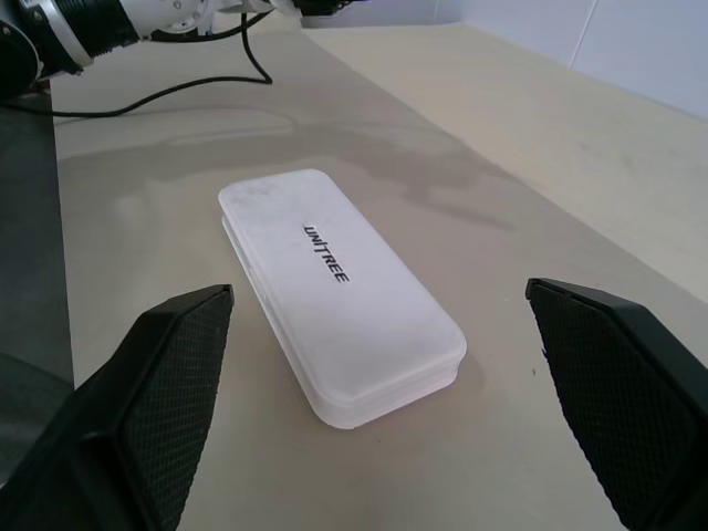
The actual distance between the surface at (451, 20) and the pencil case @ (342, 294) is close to 32.9 inches.
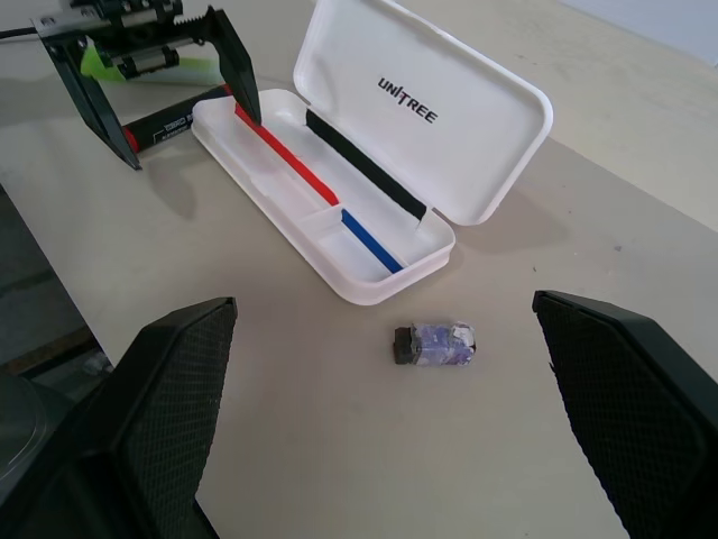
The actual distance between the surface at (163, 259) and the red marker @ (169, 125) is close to 4.6 inches.
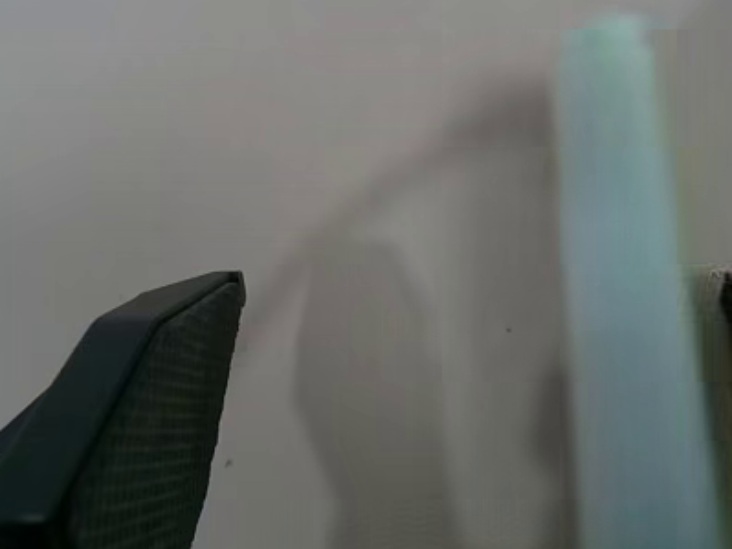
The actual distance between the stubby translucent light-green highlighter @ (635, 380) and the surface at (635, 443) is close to 0.3 inches.
